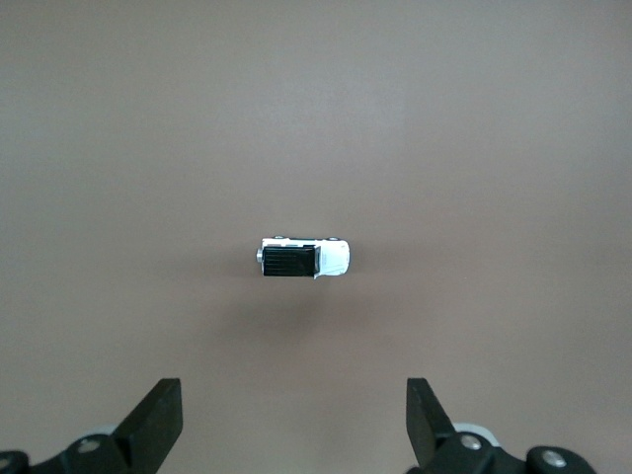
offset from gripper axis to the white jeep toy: 4.1cm left, 1.0cm up
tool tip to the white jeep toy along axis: 36.2cm
